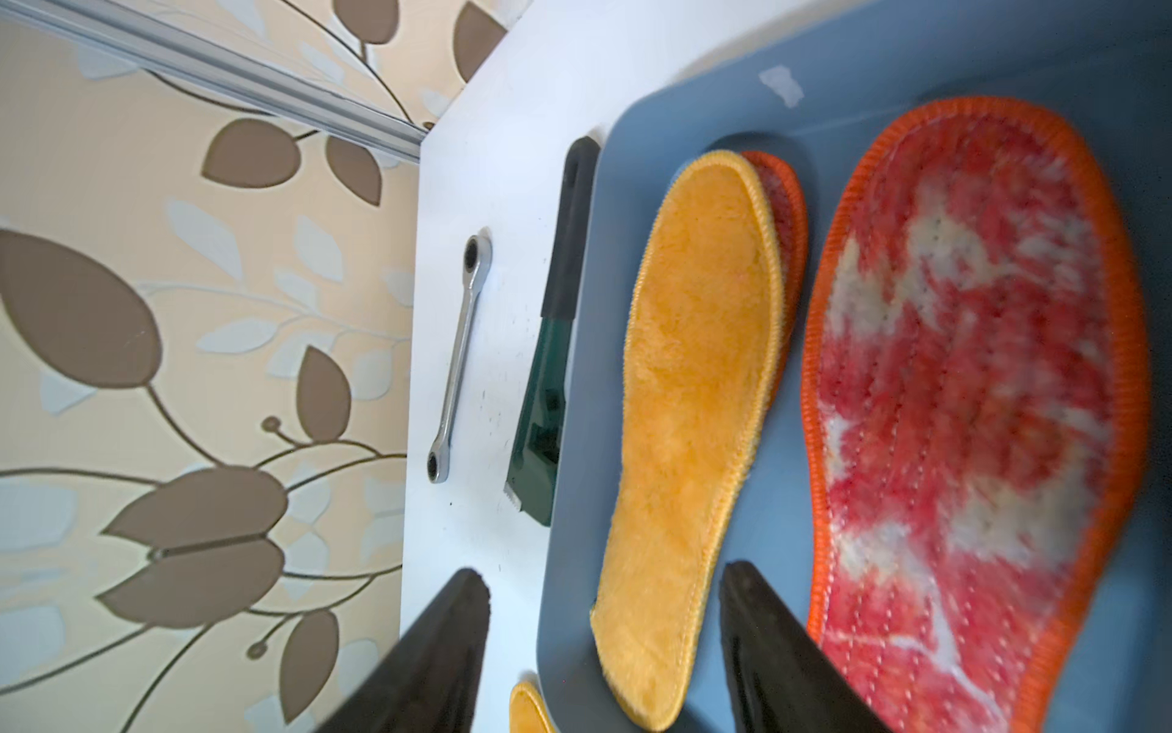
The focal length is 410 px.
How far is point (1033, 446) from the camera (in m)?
0.103
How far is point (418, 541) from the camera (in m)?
0.447
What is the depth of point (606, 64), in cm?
24.9
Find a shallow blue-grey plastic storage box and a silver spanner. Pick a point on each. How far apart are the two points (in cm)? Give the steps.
Shallow blue-grey plastic storage box: at (1080, 57), depth ≈ 10.4 cm
Silver spanner: at (478, 250), depth ≈ 34.5 cm
Gap in the image plane ≈ 22.2 cm
Depth gap = 34.5 - 10.4 = 24.1 cm
Straight-line distance = sqrt(gap in the image plane^2 + depth gap^2) = sqrt(22.2^2 + 24.1^2) = 32.8 cm
